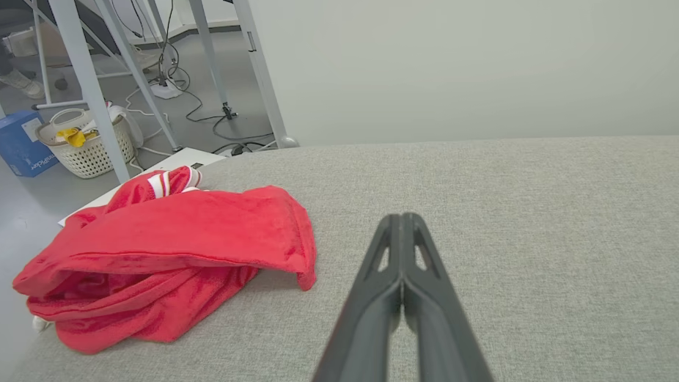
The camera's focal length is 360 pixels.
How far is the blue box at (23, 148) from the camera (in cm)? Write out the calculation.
True size ~ 19.7 cm
Endpoints: (7, 115), (37, 174)
Size in pixels = sqrt((37 - 7)**2 + (174 - 115)**2) = 66 px
Distance = focal length * true size / size in pixels = 360 * 19.7 / 66 = 107.5 cm
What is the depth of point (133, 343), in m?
0.241
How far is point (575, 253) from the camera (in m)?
0.260
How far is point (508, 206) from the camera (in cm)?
31.0
